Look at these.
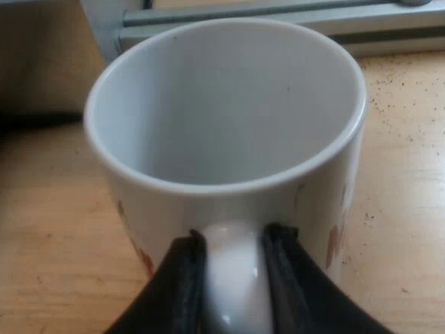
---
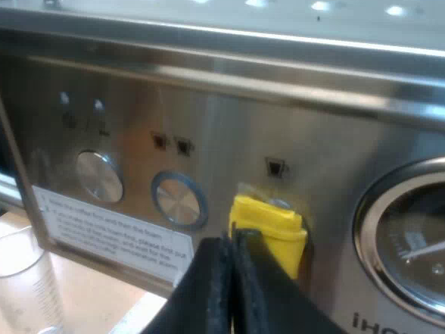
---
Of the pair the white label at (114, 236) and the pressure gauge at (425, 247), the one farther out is the white label.
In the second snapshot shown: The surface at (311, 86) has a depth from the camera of 10.0 centimeters.
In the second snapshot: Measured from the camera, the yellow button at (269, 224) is 11.9 centimeters away.
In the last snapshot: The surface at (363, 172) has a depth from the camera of 10.3 centimeters.
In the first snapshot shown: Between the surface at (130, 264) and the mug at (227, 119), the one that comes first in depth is the mug at (227, 119).
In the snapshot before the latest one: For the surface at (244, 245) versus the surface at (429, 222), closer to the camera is the surface at (244, 245).
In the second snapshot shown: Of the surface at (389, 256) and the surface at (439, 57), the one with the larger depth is the surface at (389, 256).
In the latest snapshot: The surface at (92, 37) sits 12.3 centimeters from the camera.
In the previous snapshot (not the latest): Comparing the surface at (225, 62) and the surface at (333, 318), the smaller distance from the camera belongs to the surface at (333, 318).
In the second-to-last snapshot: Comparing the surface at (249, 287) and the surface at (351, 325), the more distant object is the surface at (249, 287).
